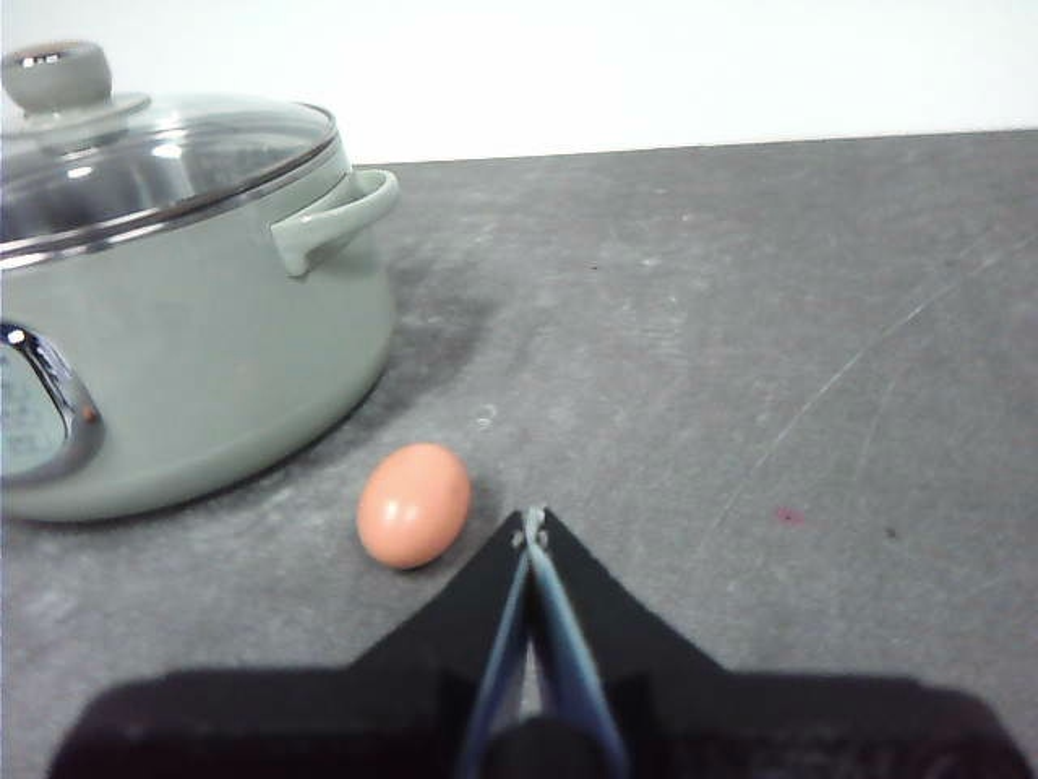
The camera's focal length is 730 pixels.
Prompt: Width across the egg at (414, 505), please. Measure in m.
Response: It measures about 0.043 m.

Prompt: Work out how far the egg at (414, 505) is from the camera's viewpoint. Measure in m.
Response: 0.284 m or so.

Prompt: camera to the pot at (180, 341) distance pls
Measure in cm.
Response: That's 29.8 cm.

